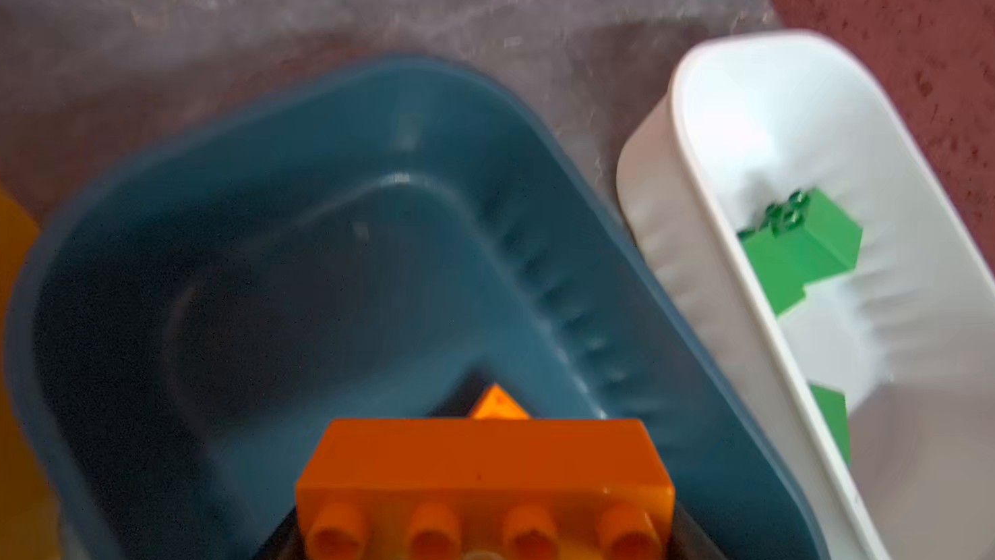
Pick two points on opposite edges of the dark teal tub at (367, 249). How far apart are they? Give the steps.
True span ≈ 19.5 cm
Edges: (5, 358), (710, 358)
Span in the image = 710 − 5 = 705 px
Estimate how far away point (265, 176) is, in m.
0.16
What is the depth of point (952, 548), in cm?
20.2
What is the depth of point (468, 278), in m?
0.21
